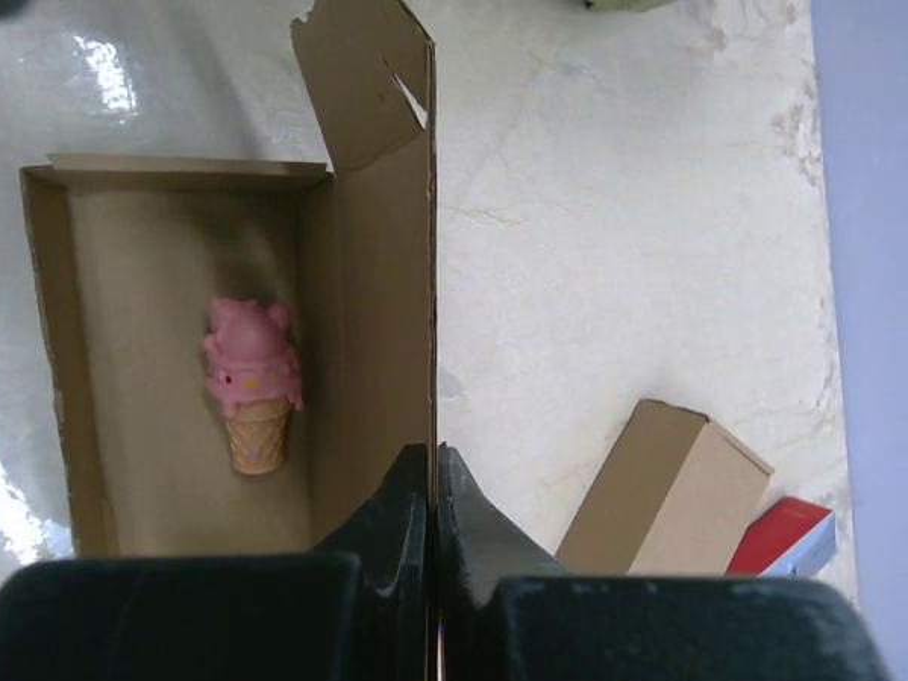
If only the gripper can be moved, which way, left or right, should it go in the camera image to line up with the pink ice-cream toy?
Left.
If the image is split into two equal columns numbered 0 and 1 from the right, which holds the pink ice-cream toy, column 1 or column 0?
Column 1.
